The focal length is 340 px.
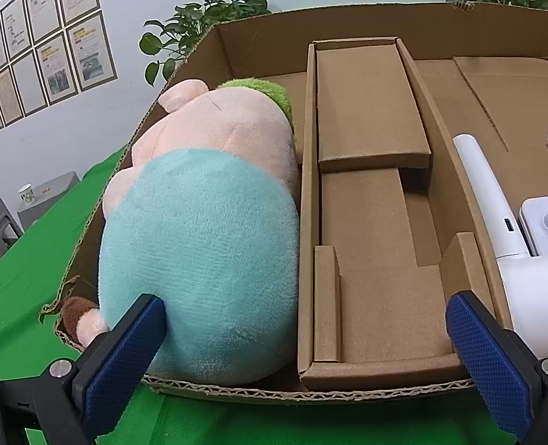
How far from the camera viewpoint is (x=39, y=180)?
5.206ft

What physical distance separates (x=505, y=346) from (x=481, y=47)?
36.6 centimetres

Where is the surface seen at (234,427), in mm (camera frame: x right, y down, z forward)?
(-22, 106, 151)

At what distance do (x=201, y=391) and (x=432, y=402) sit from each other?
0.358 feet

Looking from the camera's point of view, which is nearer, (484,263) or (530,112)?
(484,263)

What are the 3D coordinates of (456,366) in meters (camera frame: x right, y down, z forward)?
(0.060, 0.050, 0.094)

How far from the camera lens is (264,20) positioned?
1.035ft

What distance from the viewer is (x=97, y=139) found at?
54.52 inches

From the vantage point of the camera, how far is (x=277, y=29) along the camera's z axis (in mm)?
321

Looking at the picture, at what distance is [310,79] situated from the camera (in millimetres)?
217

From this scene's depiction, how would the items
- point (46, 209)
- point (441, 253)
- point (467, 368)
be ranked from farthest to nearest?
point (46, 209) → point (441, 253) → point (467, 368)

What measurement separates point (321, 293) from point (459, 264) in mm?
58

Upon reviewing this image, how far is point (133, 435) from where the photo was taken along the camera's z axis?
151 mm

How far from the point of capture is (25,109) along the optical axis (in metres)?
1.361

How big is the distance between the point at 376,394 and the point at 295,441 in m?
0.071

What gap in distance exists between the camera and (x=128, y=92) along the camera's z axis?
1.240 metres

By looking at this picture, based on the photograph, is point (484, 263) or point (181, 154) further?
point (181, 154)

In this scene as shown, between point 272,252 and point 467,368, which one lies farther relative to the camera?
point 272,252

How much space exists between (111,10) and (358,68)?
4.308ft

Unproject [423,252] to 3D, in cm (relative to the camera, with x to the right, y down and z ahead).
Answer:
(8.4, 1.8, 17.8)

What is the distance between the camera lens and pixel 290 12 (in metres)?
0.307

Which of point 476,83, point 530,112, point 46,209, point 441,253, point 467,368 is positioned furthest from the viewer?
point 46,209

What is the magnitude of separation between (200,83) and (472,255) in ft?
0.598
